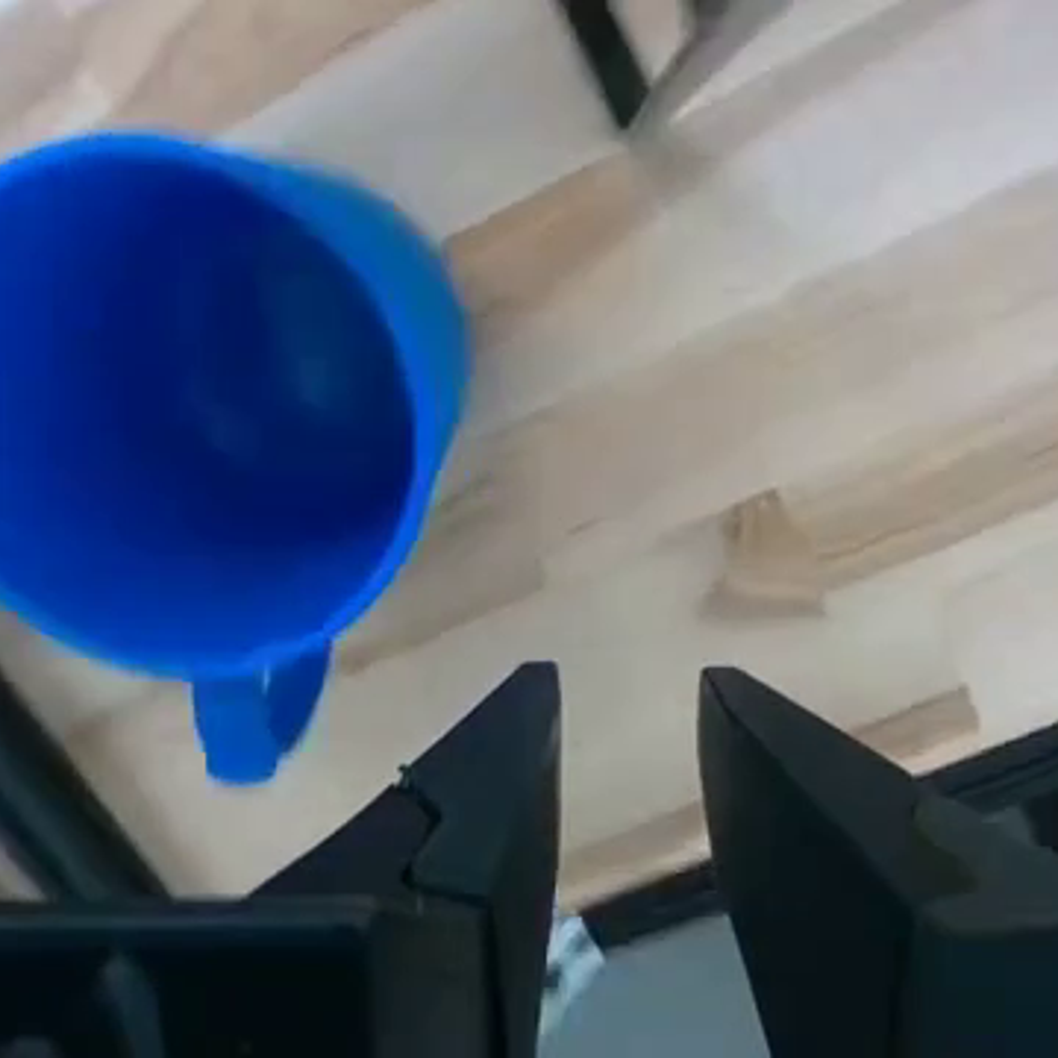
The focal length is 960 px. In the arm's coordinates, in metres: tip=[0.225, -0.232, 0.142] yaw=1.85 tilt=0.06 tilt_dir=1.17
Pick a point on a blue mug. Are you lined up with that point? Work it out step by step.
Blue mug: at (168, 398)
Where the gripper would land: (560, 401)
Gap right in the image: about -0.096 m
Gap up in the image: about 0.005 m
Image right, in the arm's axes = (cos(yaw), sin(yaw)) = (cos(1.85), sin(1.85)) = (-0.276, 0.961)
Image up, in the arm's axes = (-sin(yaw), cos(yaw)) = (-0.961, -0.276)
Move = gap right * image right + gap up * image up = -0.096 * (-0.276, 0.961) + 0.005 * (-0.961, -0.276) = (0.022, -0.094) m
Target = tip + move = (0.225, -0.232) + (0.022, -0.094) = (0.247, -0.326) m
Length of the move = sqrt(0.022^2 + (-0.094)^2) = 0.097 m
Lined up (within 0.02 m)? 0.097 >= 0.02, so no
